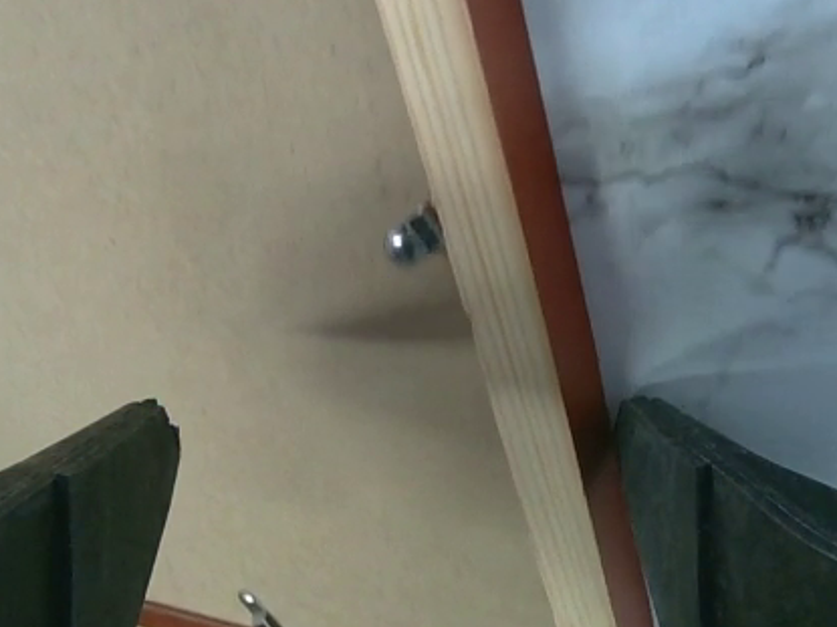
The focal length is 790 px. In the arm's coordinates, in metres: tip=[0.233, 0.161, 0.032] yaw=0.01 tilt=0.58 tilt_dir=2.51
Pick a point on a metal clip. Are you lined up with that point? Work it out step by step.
Metal clip: at (259, 613)
Going straight down, the gripper lands at: (444, 365)
Gap right in the image ≈ -0.066 m
Gap up in the image ≈ -0.116 m
Image right, in the arm's axes = (cos(yaw), sin(yaw)) = (cos(0.01), sin(0.01)) = (1.000, 0.010)
Image up, in the arm's axes = (-sin(yaw), cos(yaw)) = (-0.010, 1.000)
Move = gap right × image right + gap up × image up = -0.066 × (1.000, 0.010) + (-0.116) × (-0.010, 1.000) = (-0.065, -0.117) m
New position = tip + move = (0.233, 0.161) + (-0.065, -0.117) = (0.168, 0.044) m
Length of the move = √((-0.065)² + (-0.117)²) = 0.134 m
Lined up (within 0.02 m)? 0.134 ≥ 0.02, so no
